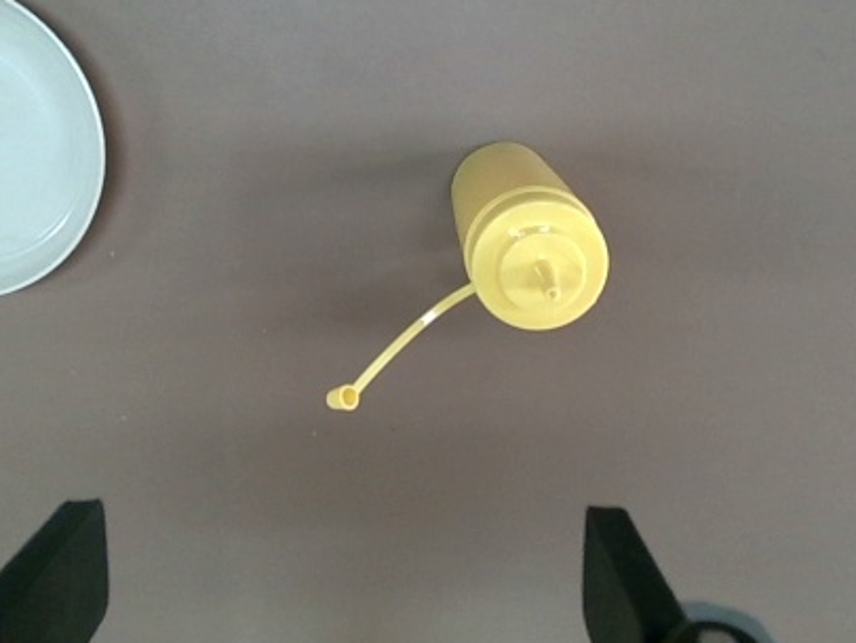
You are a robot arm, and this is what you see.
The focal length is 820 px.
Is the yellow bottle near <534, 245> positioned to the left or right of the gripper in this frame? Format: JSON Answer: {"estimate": "right"}
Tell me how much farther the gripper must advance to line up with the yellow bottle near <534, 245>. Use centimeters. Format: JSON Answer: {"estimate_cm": 19.3}
